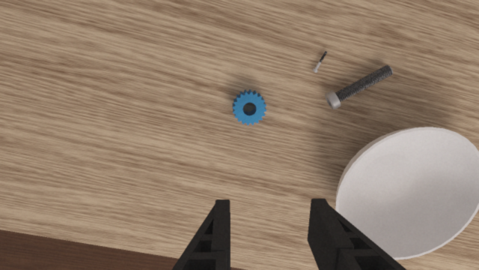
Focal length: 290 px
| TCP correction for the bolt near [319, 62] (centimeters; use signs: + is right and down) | (+8, -5) |
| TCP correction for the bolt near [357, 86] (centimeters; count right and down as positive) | (+11, -2) |
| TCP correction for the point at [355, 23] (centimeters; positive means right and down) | (+11, -8) |
